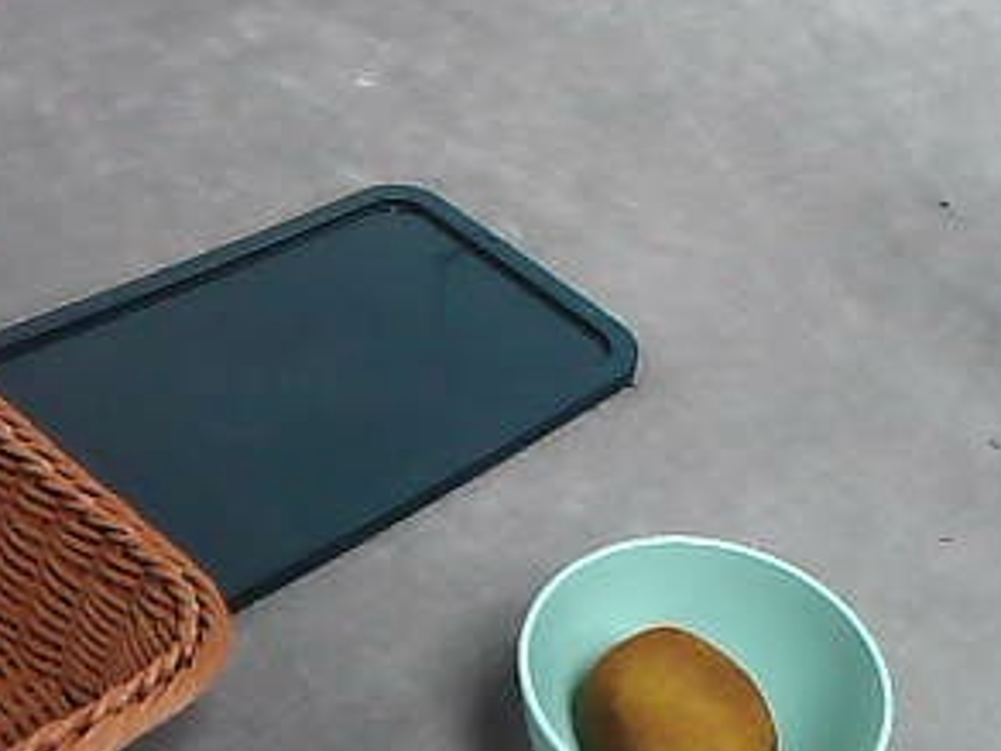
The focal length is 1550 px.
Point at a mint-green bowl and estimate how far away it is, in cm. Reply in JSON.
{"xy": [776, 618], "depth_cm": 53.8}
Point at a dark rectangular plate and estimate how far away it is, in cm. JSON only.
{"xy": [296, 385], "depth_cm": 62.1}
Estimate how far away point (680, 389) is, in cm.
68.0
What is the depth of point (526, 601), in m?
0.571
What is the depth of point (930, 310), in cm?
76.5
